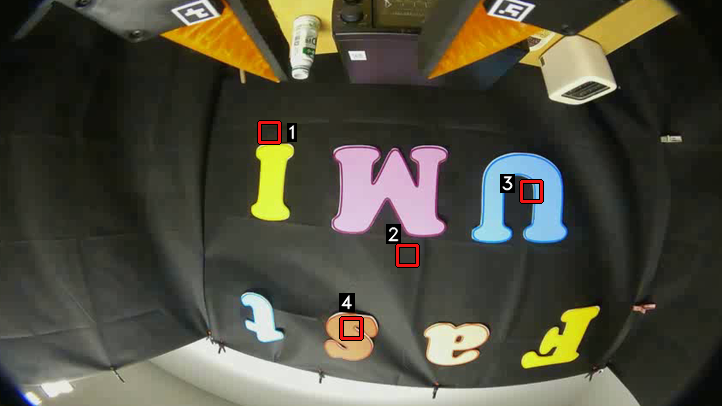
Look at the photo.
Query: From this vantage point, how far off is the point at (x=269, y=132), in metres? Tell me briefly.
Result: Maybe 0.977m.
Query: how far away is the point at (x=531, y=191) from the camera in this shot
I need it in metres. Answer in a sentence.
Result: I'd estimate 0.791m.
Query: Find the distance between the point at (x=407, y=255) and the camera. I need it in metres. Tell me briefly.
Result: Around 0.915m.
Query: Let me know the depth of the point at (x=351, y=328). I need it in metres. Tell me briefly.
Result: Depth: 1.012m.
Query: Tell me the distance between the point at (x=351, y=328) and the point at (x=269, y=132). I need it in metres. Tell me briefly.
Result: Estimated: 0.927m.
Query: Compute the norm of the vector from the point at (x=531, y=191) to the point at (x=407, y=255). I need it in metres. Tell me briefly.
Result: Straight line: 0.480m.
